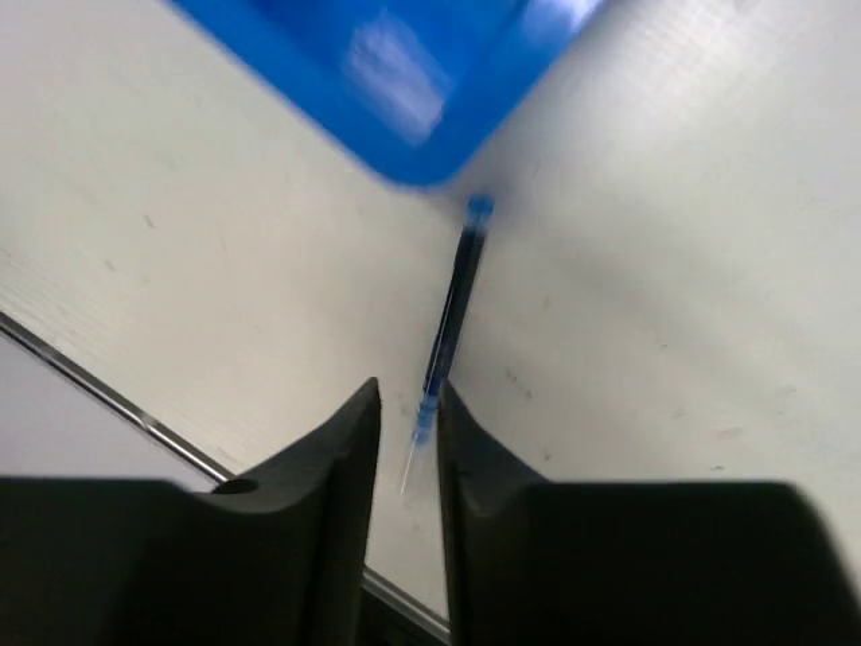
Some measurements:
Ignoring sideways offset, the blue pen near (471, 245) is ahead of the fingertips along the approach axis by 7.4 cm.
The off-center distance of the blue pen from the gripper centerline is 2.2 cm right.
